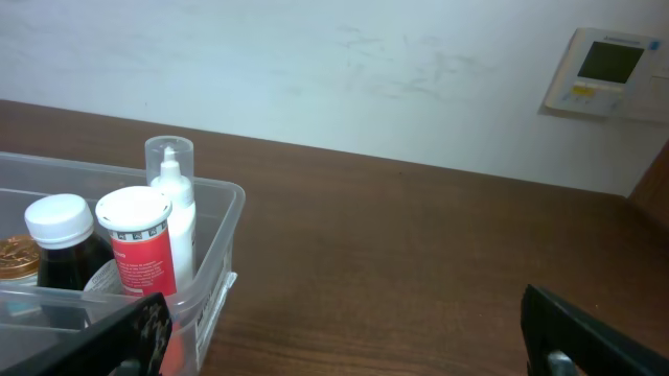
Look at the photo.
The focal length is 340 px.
Give the along-axis distance from the fingertip plane to the bottle seen at [172, 183]. Round it.

13 cm

How far off are the gripper fingertips from the white cap seen at [59, 218]? Round it.

18 cm

Is the bottle seen at [172, 183] leftwards compared to the claw? Write 1 for yes and 0 for no.

1

